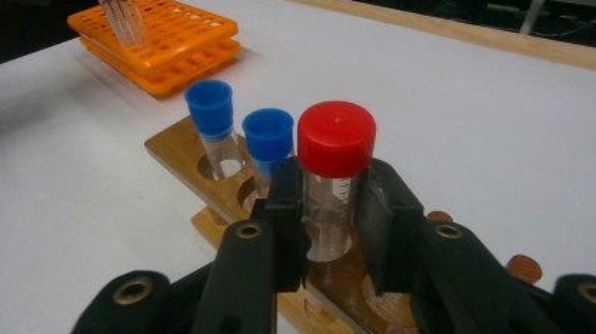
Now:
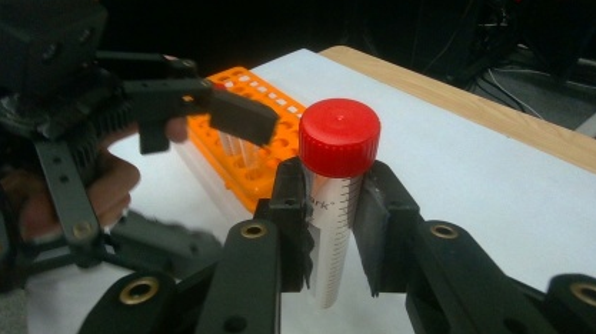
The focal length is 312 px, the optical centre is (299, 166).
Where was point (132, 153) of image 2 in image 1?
[40, 76]
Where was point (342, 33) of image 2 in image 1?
out of view
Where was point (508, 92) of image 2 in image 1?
hidden
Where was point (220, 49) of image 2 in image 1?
hidden
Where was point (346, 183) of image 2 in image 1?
moved
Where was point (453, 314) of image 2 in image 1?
on the gripper
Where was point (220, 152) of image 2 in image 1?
[118, 46]
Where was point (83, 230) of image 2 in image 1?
out of view
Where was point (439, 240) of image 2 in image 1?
on the gripper
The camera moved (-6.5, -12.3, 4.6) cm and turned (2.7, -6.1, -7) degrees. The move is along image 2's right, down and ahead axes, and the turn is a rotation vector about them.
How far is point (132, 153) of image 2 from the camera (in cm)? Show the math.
Same point in image 1: (40, 76)
Lens distortion: small
With the camera's turn undone = (40, 76) rotated by (-2.7, 6.1, 7) degrees = (105, 72)
Disparity in y = 72 − 153 = -81 px
Pixels from centre = 72 − 166 = -94 px
Depth = (focal length × move down − pixels from centre × move ahead) ÷ disparity = (312 × (-12.3) − (-94) × 4.6) ÷ (-81) = (-3837.6 − (-432.4)) ÷ (-81) = -3405.2 ÷ (-81) = 42.0 cm
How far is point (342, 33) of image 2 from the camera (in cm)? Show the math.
Same point in image 1: out of view, so can't triangulate
Estimated depth ≈ 162.0 cm
